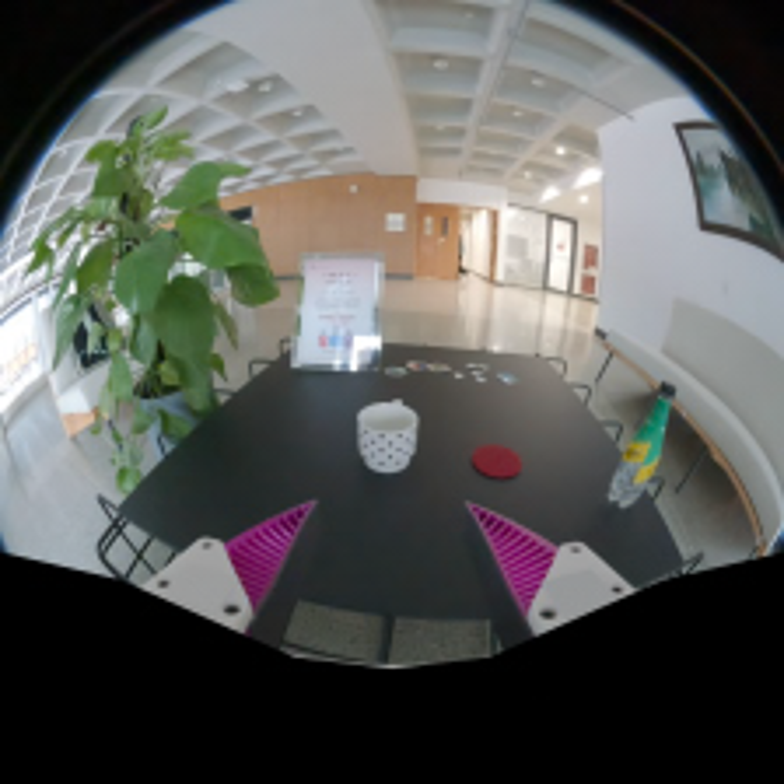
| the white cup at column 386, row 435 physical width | 8.7cm |
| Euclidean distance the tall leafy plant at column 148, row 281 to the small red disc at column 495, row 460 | 67.9cm |
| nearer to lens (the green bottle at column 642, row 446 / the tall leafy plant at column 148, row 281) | the green bottle |
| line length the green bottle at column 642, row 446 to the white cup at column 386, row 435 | 38.4cm |
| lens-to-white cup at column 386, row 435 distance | 42.7cm |
